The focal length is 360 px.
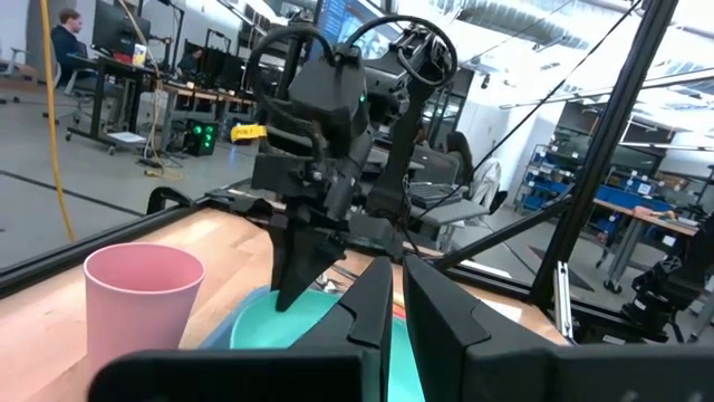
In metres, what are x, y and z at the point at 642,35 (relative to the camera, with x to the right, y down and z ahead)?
(0.519, -0.312, 0.657)

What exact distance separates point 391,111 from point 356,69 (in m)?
0.086

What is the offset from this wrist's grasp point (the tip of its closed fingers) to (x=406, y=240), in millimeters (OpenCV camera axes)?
(101, 65, 748)

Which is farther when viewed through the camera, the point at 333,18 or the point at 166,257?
the point at 333,18

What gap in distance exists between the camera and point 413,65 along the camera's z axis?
0.469 meters

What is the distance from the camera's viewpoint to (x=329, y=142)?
1.118 feet

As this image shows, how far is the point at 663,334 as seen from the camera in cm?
76.8

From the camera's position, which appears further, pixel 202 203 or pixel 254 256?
pixel 202 203

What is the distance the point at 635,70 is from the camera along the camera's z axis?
0.662m

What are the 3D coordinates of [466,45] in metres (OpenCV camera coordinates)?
(1.523, -2.269, 5.106)

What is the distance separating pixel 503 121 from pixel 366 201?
4887mm

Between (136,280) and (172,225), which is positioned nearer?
(136,280)

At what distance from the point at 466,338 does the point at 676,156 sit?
623.2cm

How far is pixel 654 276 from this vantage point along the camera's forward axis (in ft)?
2.540

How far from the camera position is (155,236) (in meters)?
0.568

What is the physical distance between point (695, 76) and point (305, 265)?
5.506 m

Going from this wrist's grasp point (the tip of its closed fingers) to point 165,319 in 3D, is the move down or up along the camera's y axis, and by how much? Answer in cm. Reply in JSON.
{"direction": "down", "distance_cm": 6.9}

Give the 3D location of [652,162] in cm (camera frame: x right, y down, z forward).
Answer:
(397.2, -57.9, 485.5)

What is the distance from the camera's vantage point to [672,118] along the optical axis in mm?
4806

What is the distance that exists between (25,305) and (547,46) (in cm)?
571.6

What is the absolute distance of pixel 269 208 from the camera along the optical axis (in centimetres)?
37.9

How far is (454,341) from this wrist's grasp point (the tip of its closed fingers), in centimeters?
4.7

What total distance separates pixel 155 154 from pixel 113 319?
186.76 inches

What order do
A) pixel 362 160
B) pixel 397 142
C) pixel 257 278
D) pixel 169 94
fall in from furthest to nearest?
pixel 169 94 > pixel 397 142 > pixel 257 278 > pixel 362 160

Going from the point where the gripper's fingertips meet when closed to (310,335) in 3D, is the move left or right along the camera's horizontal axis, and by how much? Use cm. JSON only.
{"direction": "left", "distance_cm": 1.9}

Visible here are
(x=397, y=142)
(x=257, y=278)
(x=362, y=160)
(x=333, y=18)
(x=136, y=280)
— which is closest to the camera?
(x=136, y=280)

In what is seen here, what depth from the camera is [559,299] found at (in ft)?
2.312
